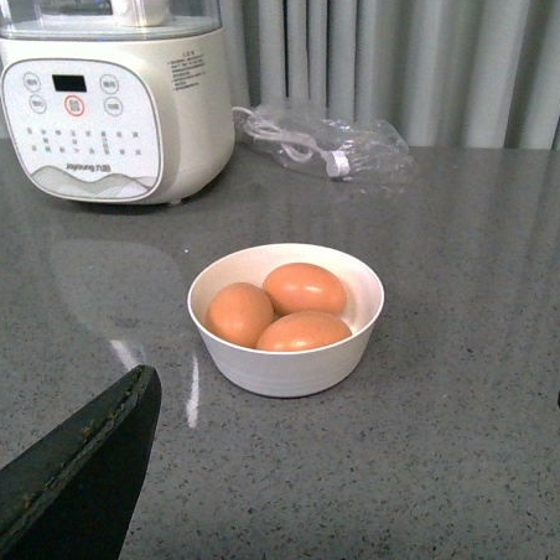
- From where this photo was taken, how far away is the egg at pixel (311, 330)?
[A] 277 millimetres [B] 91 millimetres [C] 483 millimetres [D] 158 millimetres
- A
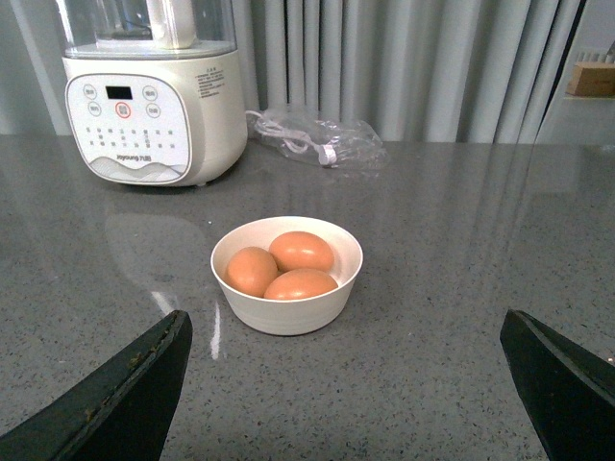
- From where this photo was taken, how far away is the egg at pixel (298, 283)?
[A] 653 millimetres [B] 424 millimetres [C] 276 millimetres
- C
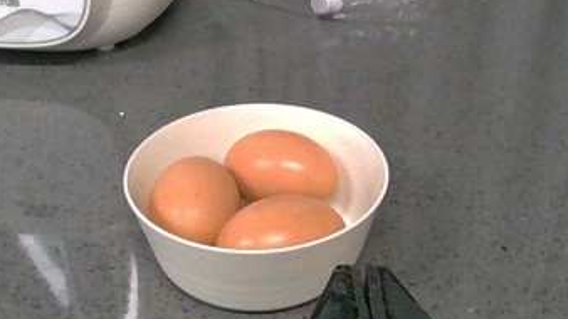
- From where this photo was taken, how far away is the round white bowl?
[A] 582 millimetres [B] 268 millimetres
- B
